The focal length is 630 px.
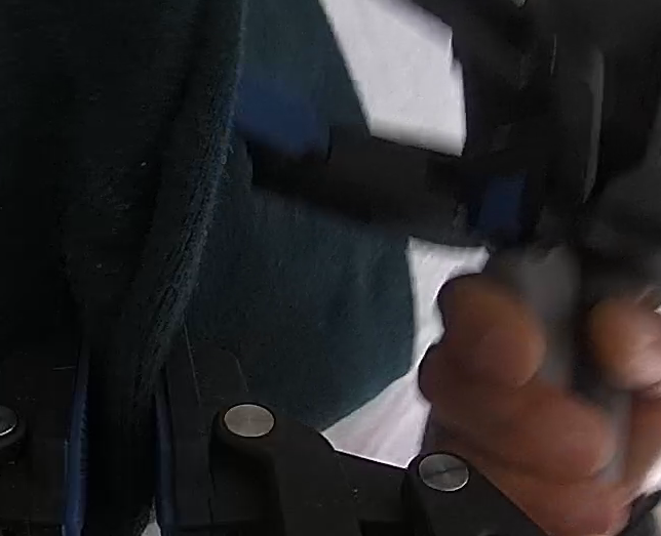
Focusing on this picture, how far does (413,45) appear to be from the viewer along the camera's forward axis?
0.486 meters

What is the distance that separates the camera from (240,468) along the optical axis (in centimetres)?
8.4

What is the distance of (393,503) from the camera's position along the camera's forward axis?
0.082m

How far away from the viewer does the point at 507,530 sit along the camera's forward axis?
0.241ft

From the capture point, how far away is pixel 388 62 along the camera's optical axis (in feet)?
1.410

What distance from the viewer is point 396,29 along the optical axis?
463 millimetres

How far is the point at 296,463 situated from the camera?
8.1cm

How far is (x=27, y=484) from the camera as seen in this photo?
7.5cm

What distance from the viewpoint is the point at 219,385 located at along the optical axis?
0.321 feet

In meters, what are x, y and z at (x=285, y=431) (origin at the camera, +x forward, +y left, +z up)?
(0.087, 0.005, -0.023)
